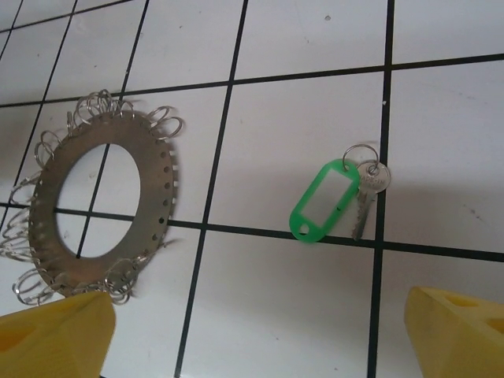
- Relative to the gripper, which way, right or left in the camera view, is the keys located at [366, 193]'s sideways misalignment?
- Right
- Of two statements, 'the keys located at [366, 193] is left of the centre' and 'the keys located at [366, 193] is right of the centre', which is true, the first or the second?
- The second
